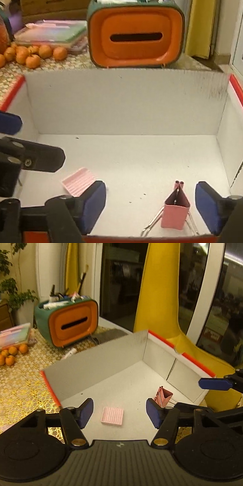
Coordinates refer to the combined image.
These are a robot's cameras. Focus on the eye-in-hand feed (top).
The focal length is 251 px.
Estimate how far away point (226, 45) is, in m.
1.573
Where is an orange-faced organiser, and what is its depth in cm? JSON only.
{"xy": [136, 38], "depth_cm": 46.9}
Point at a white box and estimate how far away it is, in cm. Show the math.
Pixel: (123, 93)
Endpoints: (144, 69), (150, 220)
Span in pixels = √((150 - 144)² + (220 - 69)²) = 151 px
True span ≈ 18.2 cm
Distance = focal length × true span / span in pixels = 251 × 18.2 / 151 = 30.3 cm
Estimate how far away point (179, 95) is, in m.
0.330
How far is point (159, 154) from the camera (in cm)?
34.8
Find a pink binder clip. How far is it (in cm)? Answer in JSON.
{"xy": [176, 207], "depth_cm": 23.0}
